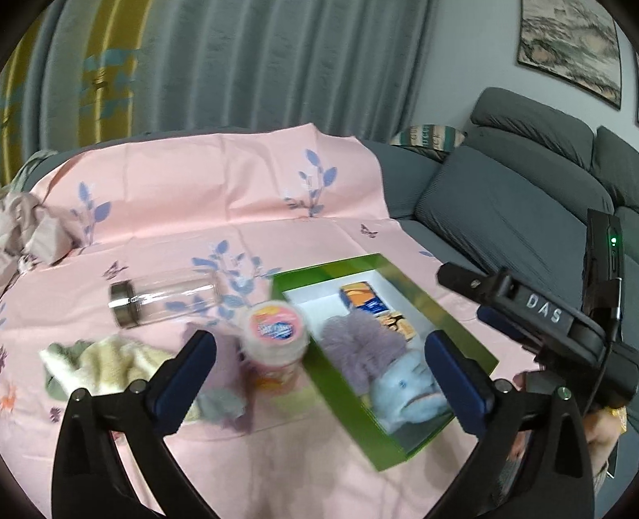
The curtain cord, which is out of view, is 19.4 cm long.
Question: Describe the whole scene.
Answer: A pink cloth with a blue leaf pattern is spread out in a room with a grey sofa and curtains behind it. On the cloth are a clear container lying on its side, a jar, some crumpled cloths and an open box holding soft items. Black gripper parts show at the edges of the view.

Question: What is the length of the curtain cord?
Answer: 19.4 cm

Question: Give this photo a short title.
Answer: Household items on pink fabric

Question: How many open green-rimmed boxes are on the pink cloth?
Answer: There is one open green-rimmed box.

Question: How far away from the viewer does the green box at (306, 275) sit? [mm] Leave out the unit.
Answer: 356

